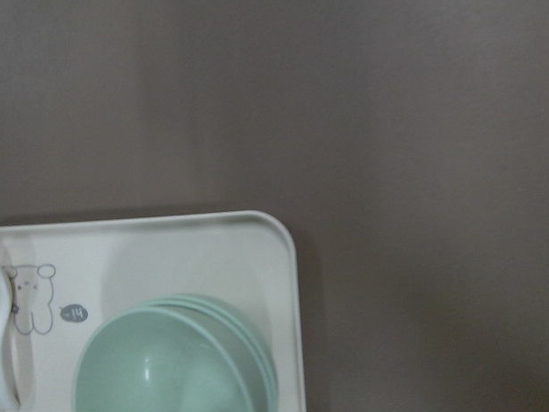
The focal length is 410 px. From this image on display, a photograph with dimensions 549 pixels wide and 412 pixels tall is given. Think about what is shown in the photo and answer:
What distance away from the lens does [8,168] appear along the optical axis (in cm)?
37.0

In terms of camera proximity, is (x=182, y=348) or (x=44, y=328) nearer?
(x=182, y=348)

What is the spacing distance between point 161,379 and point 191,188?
142mm

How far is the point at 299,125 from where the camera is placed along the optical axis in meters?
0.30

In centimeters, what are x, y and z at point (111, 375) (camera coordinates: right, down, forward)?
(-11.1, 11.6, 28.5)

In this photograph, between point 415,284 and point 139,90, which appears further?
point 139,90

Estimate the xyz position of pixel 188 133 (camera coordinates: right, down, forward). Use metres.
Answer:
(-0.067, -0.057, 0.326)

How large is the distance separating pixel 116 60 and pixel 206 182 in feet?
0.41

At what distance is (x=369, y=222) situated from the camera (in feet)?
0.97

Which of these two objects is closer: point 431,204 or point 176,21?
point 431,204

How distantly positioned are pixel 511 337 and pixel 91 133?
35.4 centimetres

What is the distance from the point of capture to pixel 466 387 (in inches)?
11.36

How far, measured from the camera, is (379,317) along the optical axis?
0.30m

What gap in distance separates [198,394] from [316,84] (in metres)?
0.24

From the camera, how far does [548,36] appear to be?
0.26 metres

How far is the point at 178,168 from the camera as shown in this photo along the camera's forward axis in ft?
1.08

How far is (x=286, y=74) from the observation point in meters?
0.30

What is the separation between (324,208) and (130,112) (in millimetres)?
175

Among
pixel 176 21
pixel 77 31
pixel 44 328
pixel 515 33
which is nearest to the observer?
pixel 515 33

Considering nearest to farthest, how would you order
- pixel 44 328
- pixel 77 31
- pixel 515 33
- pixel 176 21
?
pixel 515 33
pixel 176 21
pixel 77 31
pixel 44 328

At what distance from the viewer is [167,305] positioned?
27.8 centimetres

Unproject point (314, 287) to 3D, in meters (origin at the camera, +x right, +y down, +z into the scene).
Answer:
(0.030, 0.061, 0.310)

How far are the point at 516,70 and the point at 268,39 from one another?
0.557 feet
